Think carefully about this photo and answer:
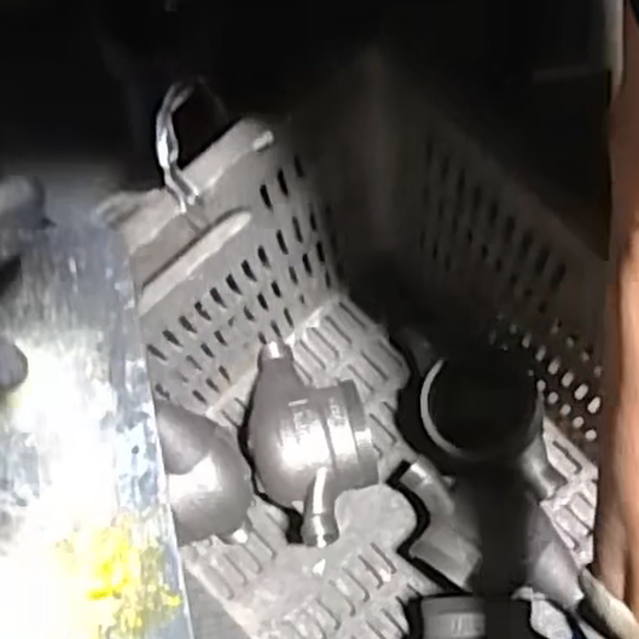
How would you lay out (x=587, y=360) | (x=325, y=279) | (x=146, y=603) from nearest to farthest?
(x=146, y=603)
(x=587, y=360)
(x=325, y=279)

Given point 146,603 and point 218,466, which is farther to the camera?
point 218,466

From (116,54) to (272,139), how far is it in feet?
1.010

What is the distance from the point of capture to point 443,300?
0.709 metres

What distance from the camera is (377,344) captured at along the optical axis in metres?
0.723

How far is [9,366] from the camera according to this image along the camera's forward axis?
313 millimetres

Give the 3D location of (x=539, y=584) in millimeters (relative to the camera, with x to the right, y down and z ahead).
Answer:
(156, 186, 608)

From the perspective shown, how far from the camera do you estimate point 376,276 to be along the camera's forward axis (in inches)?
30.27

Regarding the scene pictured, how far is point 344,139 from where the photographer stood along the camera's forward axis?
575 mm

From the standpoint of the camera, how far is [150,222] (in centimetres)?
47.7

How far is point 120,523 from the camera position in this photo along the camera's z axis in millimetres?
427

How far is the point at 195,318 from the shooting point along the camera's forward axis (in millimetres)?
578

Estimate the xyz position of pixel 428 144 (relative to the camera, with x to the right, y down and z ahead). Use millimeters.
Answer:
(62, -95, 522)

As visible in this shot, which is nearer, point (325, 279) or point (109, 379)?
point (109, 379)

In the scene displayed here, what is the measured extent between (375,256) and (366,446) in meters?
0.175

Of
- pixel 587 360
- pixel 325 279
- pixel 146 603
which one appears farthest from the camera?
pixel 325 279

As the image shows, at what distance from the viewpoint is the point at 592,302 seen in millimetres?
482

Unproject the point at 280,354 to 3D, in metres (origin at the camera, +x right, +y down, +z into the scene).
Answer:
(-0.029, 0.029, 0.706)

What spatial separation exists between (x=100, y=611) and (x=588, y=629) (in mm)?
228

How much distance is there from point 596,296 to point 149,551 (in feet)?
0.863

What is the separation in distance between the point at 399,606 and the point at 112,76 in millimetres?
461

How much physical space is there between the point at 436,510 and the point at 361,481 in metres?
0.059
